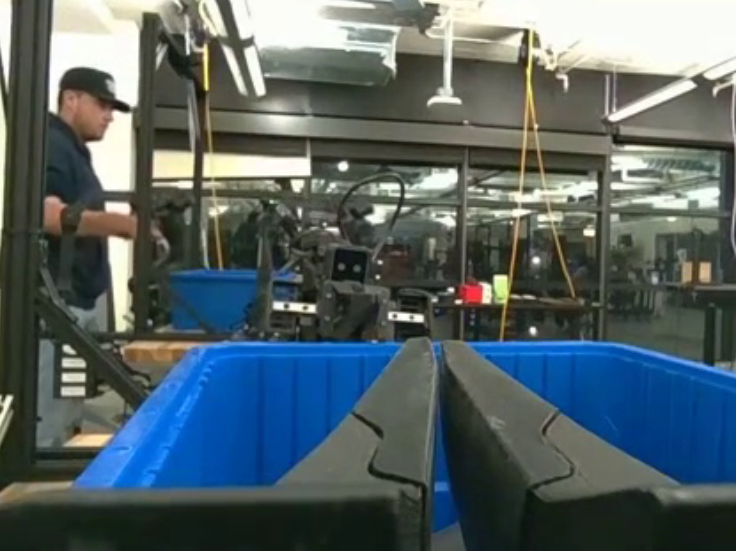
Point (463, 217) sits deeper in the scene than point (648, 9), by 90 cm.
Of point (394, 142) and point (243, 80), the lower depth value goes to point (243, 80).
The direct distance between point (648, 9) and point (243, 80) works out to 302 cm.
